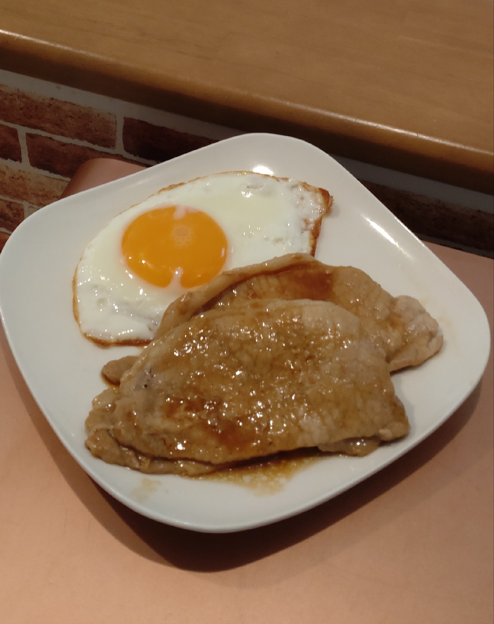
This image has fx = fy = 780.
(1) Do you think the glazed pork slice at [251, 389] or the fried egg is closer to the camera?
Solution: the glazed pork slice
(2) Could you tell me how long the fried egg is in the real world in cm?
Solution: 11.8 cm
(3) Compute the depth of the orange egg yolk at [175, 246] in camera coordinates. Measure in cm.
Solution: 33.6 cm
(4) Please estimate the real-world length of the glazed pork slice at [251, 389], taking its longest visible dimension. Measure in cm.
Solution: 11.0 cm
(5) How much is the width of the orange egg yolk at [175, 246] in cm?
Solution: 4.5 cm
